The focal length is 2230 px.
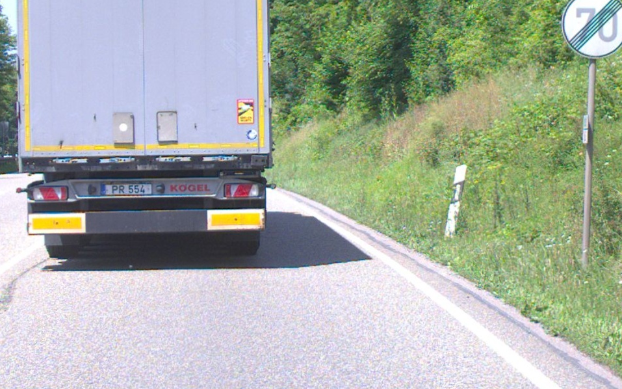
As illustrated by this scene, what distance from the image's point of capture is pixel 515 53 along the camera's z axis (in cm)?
5178

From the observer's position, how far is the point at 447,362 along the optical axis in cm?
1400

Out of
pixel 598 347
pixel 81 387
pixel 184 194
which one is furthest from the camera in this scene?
pixel 184 194

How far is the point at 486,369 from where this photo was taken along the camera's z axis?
1356 centimetres

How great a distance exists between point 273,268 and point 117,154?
2154 millimetres

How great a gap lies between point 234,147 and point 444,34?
1685 inches

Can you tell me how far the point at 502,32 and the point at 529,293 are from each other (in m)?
35.5

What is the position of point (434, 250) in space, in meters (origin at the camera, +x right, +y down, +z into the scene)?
(1.40, 0.63, 25.36)

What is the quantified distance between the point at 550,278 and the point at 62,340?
16.5 ft

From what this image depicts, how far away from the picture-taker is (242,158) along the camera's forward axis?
2172 cm

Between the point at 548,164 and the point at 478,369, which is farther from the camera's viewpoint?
the point at 548,164

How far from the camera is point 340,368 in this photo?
44.8 feet

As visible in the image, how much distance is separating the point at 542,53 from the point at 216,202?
24.9 meters

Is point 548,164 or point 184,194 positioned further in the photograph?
point 548,164

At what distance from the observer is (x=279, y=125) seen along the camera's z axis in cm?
2175

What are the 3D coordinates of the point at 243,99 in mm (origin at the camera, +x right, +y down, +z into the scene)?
(-662, -914, 21704)

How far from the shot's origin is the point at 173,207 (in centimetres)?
2457

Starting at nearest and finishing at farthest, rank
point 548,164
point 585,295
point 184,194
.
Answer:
1. point 585,295
2. point 184,194
3. point 548,164

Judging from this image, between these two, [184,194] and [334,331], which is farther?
[184,194]

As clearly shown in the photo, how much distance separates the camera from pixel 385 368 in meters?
13.6

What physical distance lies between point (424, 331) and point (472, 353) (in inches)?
57.8

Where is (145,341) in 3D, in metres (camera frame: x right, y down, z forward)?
(-1.14, 1.01, 15.40)

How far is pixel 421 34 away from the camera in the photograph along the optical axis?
237 ft
